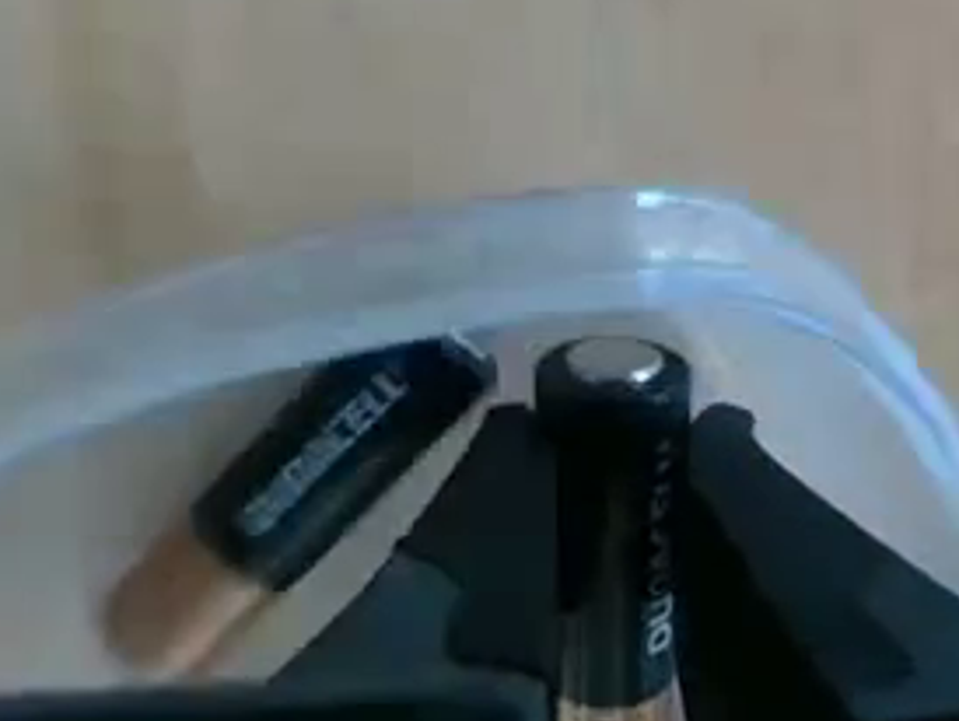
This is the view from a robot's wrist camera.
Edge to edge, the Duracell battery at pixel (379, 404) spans 0.5 in.
